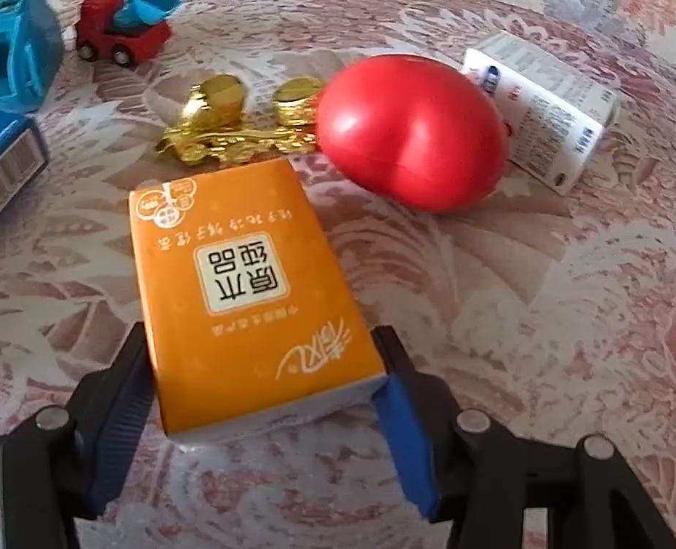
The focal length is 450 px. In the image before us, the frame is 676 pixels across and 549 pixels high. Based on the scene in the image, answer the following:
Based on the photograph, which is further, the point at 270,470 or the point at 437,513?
the point at 270,470

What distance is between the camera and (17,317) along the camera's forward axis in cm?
11.8

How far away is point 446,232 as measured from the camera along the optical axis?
15.8cm

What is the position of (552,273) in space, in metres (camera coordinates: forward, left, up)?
(0.154, -0.080, -0.001)

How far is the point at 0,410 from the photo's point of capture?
101mm

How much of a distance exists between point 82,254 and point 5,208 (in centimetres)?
3.6

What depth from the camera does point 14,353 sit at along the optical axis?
0.11m

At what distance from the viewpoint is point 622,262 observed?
16.0 cm

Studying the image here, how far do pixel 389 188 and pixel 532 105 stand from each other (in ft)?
0.25

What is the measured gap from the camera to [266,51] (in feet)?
0.70

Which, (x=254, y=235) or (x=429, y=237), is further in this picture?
(x=429, y=237)

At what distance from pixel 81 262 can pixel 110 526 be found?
0.09 meters

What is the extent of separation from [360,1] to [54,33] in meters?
0.20

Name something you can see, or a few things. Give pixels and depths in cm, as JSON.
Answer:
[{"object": "red heart-shaped toy", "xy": [411, 133], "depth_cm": 13.0}, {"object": "orange tissue pack", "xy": [244, 278], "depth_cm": 10.6}, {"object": "small white box", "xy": [542, 111], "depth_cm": 16.1}, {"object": "floral cloth", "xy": [586, 315], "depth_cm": 14.5}, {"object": "red toy truck", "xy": [124, 24], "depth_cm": 18.4}, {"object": "gold ornament", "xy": [218, 110], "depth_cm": 16.0}]

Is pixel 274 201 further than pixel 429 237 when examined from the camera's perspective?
No

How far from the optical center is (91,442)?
69 mm

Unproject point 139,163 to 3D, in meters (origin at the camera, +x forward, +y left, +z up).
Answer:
(0.160, 0.078, 0.043)

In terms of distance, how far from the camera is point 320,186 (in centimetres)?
16.4
